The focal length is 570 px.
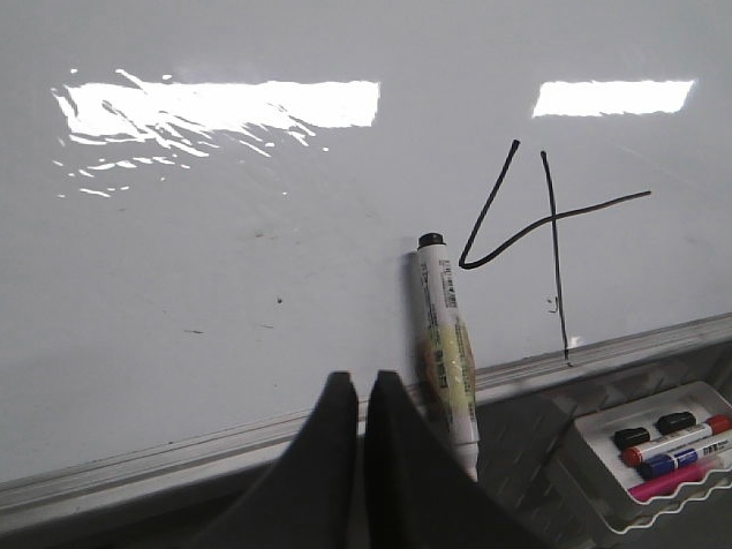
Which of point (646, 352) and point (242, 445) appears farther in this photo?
point (646, 352)

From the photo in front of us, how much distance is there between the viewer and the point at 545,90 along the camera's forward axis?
39.7 cm

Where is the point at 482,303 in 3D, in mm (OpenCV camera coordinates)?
(69, 17, 339)

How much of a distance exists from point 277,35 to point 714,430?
55.4 centimetres

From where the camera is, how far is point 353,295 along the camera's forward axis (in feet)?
0.993

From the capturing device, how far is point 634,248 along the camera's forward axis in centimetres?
40.7

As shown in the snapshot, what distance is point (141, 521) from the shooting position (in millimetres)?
253

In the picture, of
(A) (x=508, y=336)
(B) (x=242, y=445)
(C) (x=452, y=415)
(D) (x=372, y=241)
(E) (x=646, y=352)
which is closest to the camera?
(B) (x=242, y=445)

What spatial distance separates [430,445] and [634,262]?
1.204 ft

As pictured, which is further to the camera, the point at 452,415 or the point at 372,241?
the point at 372,241

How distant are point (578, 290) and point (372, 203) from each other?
6.10 inches

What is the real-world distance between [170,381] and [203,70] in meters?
0.154

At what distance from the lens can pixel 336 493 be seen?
0.073m

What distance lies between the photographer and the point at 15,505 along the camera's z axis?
219 millimetres

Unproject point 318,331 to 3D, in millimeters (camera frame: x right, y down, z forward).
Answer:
(-24, 29, 290)

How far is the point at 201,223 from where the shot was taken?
0.274 meters

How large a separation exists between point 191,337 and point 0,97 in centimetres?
13.2

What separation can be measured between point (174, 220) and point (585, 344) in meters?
0.260

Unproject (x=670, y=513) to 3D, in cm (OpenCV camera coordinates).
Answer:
(27.0, 21.2, 51.8)

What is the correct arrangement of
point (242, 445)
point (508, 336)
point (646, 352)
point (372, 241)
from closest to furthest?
point (242, 445) → point (372, 241) → point (508, 336) → point (646, 352)

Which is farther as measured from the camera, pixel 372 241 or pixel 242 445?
pixel 372 241

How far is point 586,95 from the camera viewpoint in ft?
1.361

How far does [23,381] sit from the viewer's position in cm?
23.1
